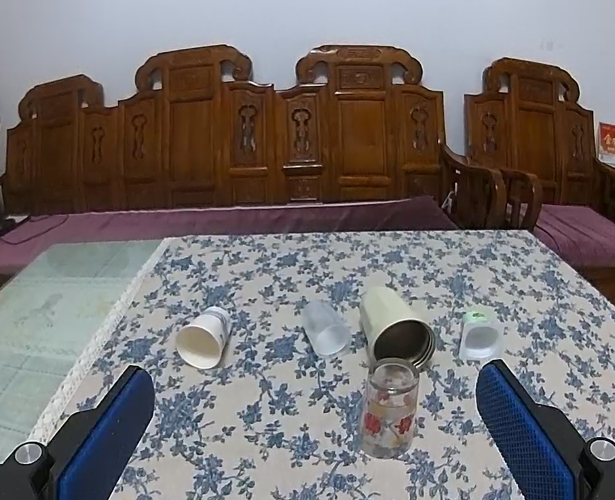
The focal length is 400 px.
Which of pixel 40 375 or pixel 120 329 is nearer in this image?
pixel 40 375

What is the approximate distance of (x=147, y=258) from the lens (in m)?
0.91

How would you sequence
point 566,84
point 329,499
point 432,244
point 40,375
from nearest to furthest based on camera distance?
point 329,499
point 40,375
point 432,244
point 566,84

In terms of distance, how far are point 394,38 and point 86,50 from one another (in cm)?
140.2

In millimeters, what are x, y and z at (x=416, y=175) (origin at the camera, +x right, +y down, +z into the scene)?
(451, -309, 1606)

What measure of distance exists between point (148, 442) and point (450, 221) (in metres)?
1.24

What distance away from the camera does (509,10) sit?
141.0 cm

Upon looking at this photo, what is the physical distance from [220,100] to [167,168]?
0.36 m

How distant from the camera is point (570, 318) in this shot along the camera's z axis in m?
0.62

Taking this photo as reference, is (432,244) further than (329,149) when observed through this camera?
No

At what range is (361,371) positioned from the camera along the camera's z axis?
0.55m

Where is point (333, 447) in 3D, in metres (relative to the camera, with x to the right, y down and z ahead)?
(0.029, 0.225, 0.422)

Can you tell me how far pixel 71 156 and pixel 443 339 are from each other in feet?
5.79

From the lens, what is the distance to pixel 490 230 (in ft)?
3.33

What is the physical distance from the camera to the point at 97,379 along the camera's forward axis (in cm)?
52.0

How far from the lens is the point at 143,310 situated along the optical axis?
0.70 m

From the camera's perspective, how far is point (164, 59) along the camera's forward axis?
1.53m

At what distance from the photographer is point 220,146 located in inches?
63.21

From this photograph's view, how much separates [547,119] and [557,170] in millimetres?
238

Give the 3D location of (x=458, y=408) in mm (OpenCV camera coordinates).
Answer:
(193, 203, 464)

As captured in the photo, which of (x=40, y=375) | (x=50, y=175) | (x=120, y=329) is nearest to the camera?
(x=40, y=375)

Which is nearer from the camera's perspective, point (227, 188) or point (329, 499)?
point (329, 499)

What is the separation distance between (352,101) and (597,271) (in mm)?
1135
